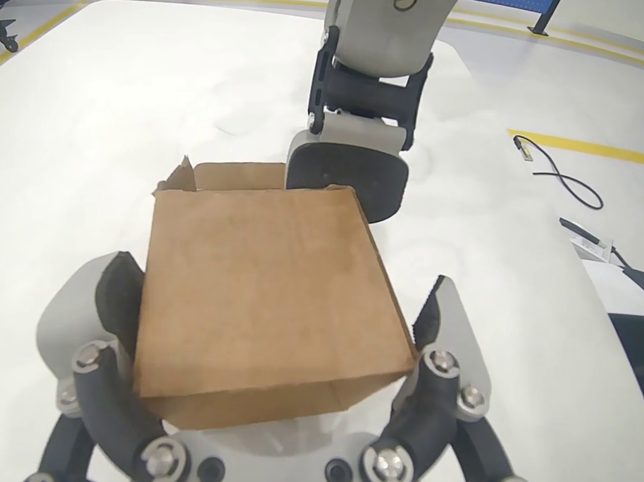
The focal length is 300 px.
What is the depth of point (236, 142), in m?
0.27
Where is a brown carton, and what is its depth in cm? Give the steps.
Location: (263, 294)
Opposite edges: (142, 292), (399, 304)
Span in pixels = sqrt((399 - 142)**2 + (304 - 292)**2) = 257 px
True span ~ 7.9 cm
Depth = focal length * true span / span in pixels = 300 * 7.9 / 257 = 9.2 cm
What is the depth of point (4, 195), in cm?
21.6
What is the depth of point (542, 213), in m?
0.25
